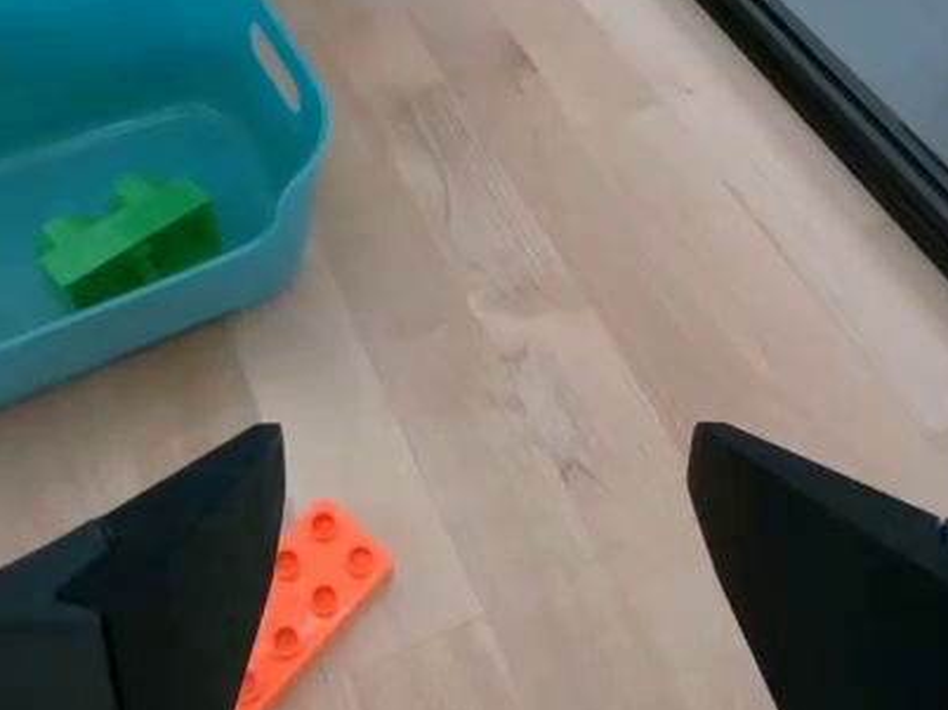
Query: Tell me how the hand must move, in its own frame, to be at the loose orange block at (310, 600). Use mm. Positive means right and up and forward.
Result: (-42, -101, 88)
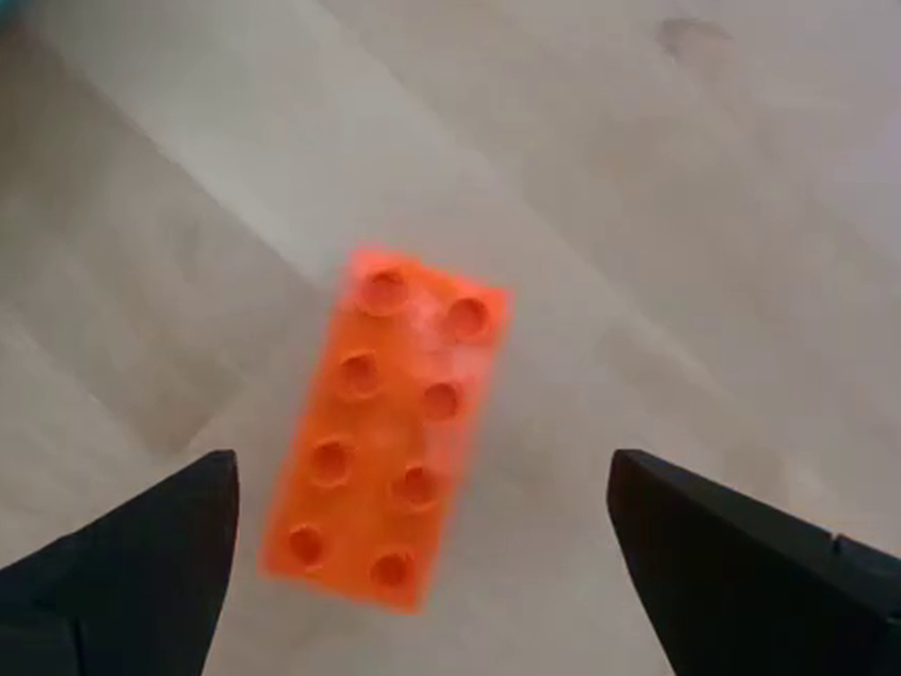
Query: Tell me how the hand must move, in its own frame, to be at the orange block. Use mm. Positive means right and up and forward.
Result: (-5, 0, 18)
